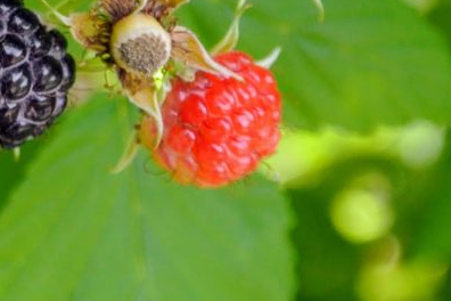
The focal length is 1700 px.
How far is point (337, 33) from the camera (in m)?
0.17
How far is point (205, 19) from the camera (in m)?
0.16
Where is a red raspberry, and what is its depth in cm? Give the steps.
Position in the image: (218, 124)
Edge pixels: (164, 168), (273, 79)
Size in pixels = √((273 - 164)² + (168 - 79)²) = 141 px
True size ≈ 1.2 cm
Depth = focal length × true size / size in pixels = 1700 × 1.2 / 141 = 14.5 cm
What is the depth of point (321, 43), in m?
0.17
